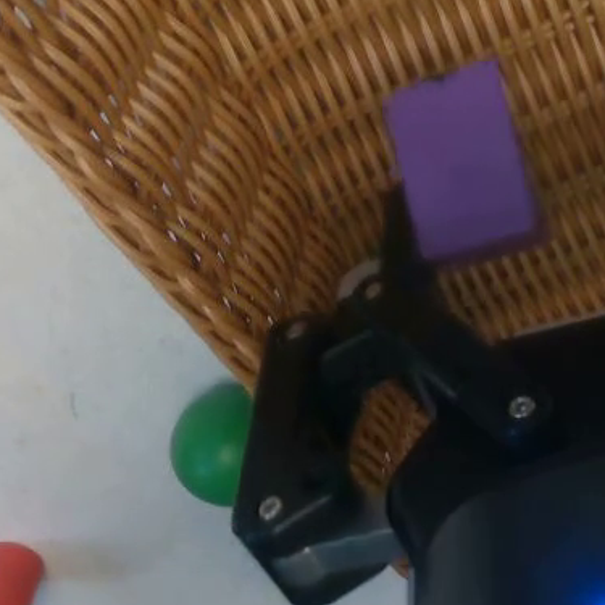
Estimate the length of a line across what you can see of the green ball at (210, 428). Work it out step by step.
Real size ≈ 4.2 cm
Edges: (197, 497), (220, 384)
Apparent size = sqrt((220 - 197)^2 + (497 - 384)^2) = 115 px
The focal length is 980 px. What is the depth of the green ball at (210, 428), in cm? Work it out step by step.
Distance from the camera = focal length * real size / apparent size = 980 * 4.2 / 115 = 35.8 cm
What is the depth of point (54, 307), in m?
0.347
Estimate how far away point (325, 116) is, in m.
0.285
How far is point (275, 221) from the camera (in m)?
0.287
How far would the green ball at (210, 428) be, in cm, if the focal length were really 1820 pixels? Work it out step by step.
Distance from the camera = focal length * real size / apparent size = 1820 * 4.2 / 115 = 66.5 cm
